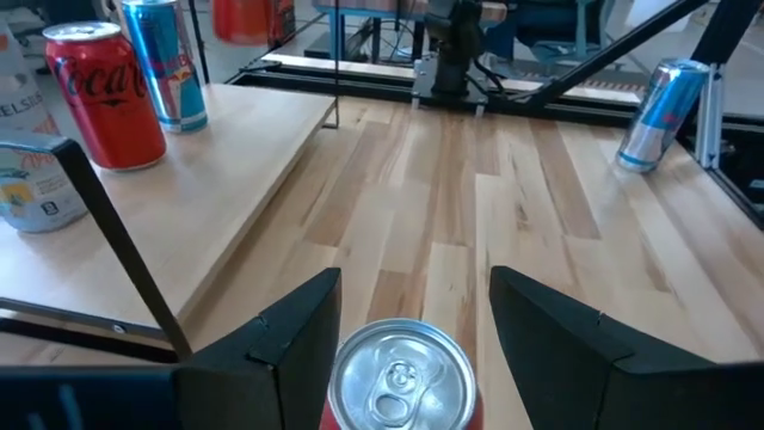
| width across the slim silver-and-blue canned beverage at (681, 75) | 5.2 centimeters. |
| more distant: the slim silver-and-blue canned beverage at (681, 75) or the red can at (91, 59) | The slim silver-and-blue canned beverage. |
